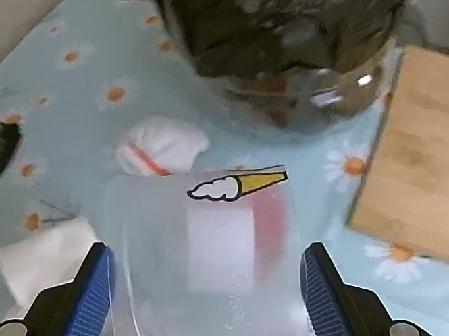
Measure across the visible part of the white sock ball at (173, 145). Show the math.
Real size ≈ 9.0 cm
Endpoints: (118, 145), (209, 145)
Size in the image = 209 - 118 = 91 px
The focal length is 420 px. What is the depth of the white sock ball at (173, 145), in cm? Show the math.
Distance = focal length · real size / size in the image = 420 · 9.0 / 91 = 41.5 cm
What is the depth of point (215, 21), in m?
0.29
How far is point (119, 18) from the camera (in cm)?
63.0
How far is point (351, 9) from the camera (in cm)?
26.4
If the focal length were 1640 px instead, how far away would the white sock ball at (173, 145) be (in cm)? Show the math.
Distance = focal length · real size / size in the image = 1640 · 9.0 / 91 = 162.2 cm
